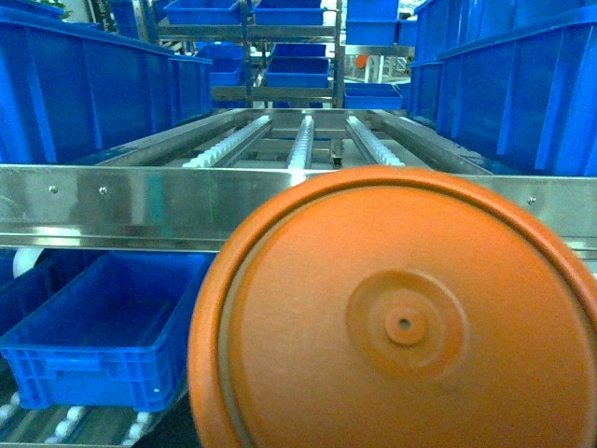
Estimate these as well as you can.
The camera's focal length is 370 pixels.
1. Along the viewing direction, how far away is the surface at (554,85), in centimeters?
The camera is 38.9 centimeters from the surface at (554,85).
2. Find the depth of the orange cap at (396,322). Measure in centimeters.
Maybe 10.4 centimeters.
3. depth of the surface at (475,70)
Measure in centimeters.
It's 60.3 centimeters away.
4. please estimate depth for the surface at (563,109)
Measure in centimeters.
Depth: 38.9 centimeters.
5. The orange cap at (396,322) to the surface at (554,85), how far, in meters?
approx 0.411 meters
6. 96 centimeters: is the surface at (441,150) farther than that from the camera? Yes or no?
no
